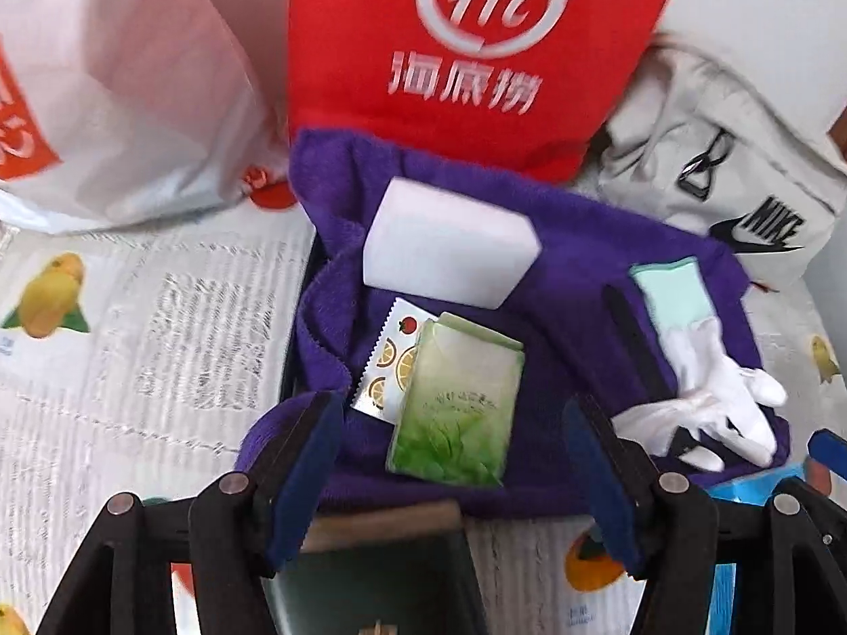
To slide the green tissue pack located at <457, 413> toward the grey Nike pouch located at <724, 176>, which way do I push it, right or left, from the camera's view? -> Right
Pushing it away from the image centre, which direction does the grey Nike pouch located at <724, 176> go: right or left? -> Right
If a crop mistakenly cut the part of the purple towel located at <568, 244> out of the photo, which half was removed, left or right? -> Right
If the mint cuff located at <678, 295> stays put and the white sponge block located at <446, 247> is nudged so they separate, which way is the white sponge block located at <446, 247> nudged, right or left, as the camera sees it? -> Left
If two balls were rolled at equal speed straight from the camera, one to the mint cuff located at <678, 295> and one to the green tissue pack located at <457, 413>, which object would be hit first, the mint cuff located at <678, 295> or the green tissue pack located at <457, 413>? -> The green tissue pack
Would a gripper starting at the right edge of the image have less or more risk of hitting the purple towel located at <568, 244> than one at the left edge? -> More
